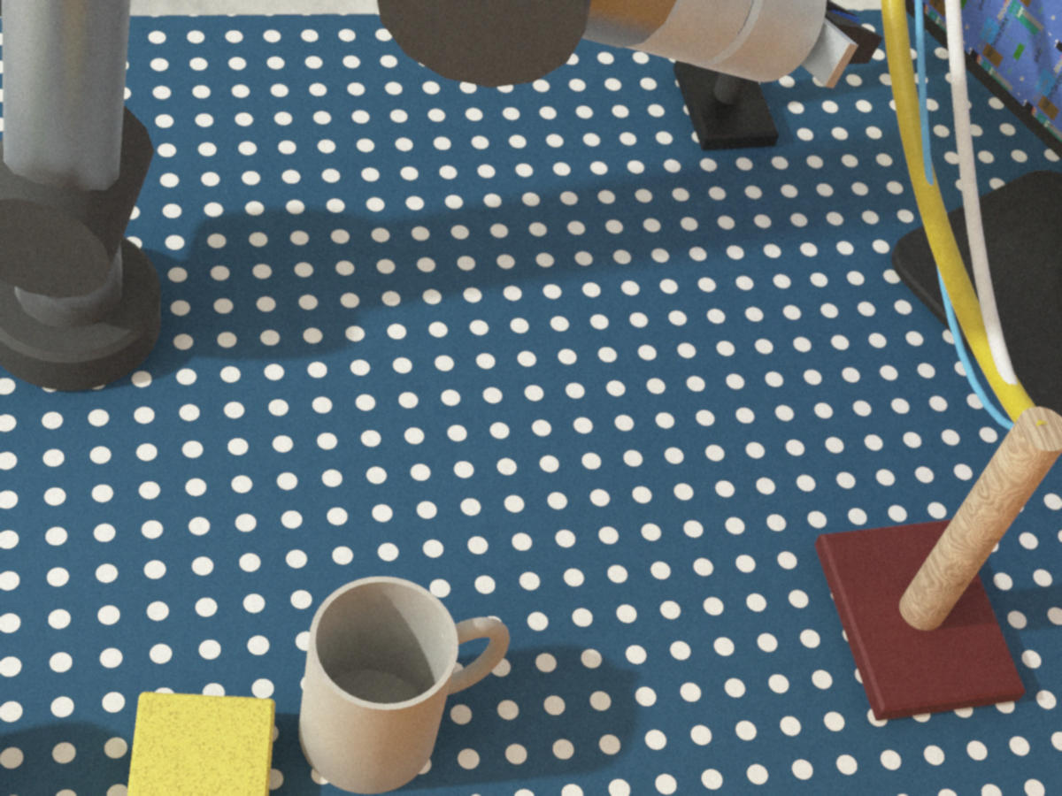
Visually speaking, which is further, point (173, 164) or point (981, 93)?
point (981, 93)

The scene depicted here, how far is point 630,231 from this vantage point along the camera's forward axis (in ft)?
3.901

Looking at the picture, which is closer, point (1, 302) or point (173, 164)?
point (1, 302)

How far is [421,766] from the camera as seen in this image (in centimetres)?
94.3

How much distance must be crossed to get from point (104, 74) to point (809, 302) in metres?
0.495

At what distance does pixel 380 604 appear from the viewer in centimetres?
91.5

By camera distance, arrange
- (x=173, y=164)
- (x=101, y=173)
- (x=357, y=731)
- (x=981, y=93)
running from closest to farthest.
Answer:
(x=357, y=731), (x=101, y=173), (x=173, y=164), (x=981, y=93)

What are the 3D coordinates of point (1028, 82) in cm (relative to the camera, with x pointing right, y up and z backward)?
(31.3, 19.8, -114.4)

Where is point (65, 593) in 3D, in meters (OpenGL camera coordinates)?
(-0.250, -0.105, -0.976)

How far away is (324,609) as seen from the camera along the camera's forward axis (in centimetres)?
88.3

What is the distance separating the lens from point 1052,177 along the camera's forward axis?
4.151 feet

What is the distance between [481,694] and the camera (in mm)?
979

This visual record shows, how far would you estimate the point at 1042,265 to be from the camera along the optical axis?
121.4 centimetres

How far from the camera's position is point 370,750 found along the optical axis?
0.894m

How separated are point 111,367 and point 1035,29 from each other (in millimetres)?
596

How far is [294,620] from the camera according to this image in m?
0.988

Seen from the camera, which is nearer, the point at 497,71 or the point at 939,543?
the point at 497,71

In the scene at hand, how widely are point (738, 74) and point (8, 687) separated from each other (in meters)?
0.489

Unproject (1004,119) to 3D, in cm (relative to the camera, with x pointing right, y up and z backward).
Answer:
(34.0, 20.0, -130.6)

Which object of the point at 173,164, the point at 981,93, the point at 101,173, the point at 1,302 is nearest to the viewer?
the point at 101,173

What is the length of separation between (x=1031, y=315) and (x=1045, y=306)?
14mm

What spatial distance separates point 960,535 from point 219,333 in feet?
1.469

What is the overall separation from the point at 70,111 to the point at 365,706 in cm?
32.4
